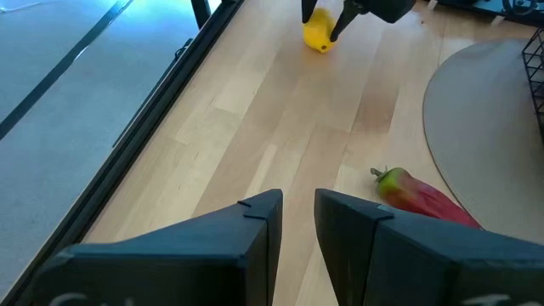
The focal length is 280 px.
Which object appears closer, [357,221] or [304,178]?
[357,221]

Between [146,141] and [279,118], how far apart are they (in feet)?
0.59

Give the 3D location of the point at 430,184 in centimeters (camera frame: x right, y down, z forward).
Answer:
(19.4, 3.5, 33.9)

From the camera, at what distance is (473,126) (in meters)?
0.37

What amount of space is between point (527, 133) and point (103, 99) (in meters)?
1.59

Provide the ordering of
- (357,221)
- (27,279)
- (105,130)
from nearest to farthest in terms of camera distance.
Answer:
(357,221), (27,279), (105,130)

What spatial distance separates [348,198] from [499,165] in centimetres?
36.9

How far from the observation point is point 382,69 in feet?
1.39

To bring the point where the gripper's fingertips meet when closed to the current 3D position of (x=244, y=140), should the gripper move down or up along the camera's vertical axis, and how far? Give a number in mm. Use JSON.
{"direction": "up", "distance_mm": 38}

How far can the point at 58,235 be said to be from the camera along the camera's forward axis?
0.29m

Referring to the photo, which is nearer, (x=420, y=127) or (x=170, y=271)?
(x=170, y=271)

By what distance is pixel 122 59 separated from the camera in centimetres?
150.5

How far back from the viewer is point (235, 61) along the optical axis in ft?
1.41

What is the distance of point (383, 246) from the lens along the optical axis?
2.40 inches

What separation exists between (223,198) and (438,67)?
38.1 cm

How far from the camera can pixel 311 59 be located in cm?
43.2

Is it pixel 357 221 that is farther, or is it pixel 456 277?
pixel 357 221

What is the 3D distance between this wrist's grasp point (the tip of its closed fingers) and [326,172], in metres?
0.24

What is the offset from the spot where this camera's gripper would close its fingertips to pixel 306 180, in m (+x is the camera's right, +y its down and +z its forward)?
(0.029, 0.012, 0.230)

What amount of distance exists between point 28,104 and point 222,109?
1.51 m

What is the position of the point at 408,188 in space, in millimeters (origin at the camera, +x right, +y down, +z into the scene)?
(149, 36, 303)

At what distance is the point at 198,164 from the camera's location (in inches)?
13.68

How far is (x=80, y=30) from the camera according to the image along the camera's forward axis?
1608mm

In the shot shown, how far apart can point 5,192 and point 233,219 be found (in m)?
1.56

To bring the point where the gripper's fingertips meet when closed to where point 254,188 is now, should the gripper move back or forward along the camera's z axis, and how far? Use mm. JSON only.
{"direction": "forward", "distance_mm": 225}

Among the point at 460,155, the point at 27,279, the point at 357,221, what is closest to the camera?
the point at 357,221

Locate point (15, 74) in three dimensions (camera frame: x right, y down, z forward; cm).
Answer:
(-136.0, -42.6, 143.3)
